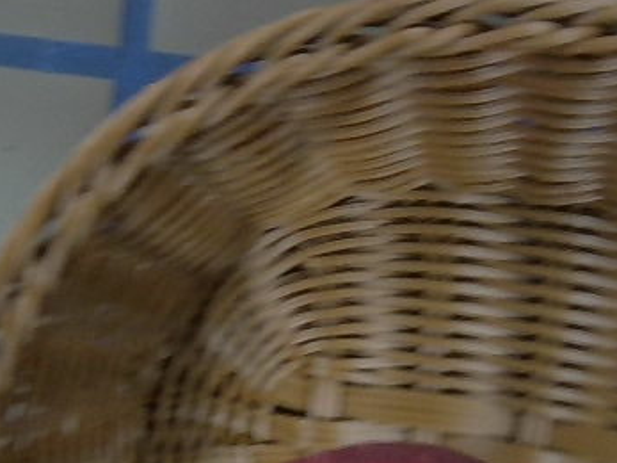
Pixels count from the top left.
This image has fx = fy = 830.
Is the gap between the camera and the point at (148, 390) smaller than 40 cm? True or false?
true
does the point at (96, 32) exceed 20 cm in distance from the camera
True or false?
true
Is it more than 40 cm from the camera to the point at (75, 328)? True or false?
false
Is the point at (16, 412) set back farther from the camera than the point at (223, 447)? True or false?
false
